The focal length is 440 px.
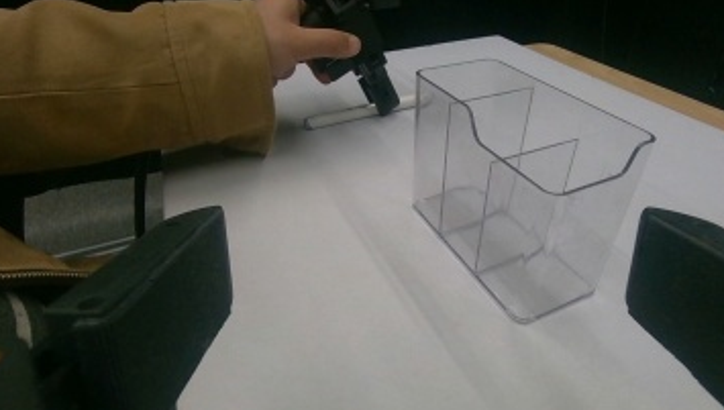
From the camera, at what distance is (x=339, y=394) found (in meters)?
0.209

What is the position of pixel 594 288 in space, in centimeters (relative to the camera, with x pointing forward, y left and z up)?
(25.1, -13.4, -4.8)

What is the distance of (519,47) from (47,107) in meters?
0.589

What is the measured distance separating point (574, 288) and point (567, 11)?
1.509 m

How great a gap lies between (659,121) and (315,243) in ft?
1.247

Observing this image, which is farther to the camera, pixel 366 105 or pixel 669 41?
pixel 669 41

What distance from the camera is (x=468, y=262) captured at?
27.0 cm

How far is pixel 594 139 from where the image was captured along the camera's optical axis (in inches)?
9.00

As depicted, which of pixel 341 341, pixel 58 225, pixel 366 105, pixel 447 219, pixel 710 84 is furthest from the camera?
pixel 710 84

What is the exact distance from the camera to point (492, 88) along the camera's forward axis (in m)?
0.286

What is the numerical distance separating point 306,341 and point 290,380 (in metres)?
0.023

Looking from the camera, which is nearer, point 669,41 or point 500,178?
point 500,178

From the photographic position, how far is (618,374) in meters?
0.214

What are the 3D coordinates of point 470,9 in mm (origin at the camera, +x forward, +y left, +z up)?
(1213, -303, 547)

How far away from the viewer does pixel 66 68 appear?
11.51 inches

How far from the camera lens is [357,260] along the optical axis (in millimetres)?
283

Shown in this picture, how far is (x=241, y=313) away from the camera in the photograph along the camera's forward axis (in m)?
0.248

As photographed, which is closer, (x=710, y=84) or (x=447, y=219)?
(x=447, y=219)

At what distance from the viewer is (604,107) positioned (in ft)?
1.535

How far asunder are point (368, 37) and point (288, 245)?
19.5 cm

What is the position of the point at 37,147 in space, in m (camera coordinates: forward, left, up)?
(0.310, 0.222, 0.039)

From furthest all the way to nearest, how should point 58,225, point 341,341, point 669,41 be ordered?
point 669,41, point 58,225, point 341,341

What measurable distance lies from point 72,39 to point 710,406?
41.7cm
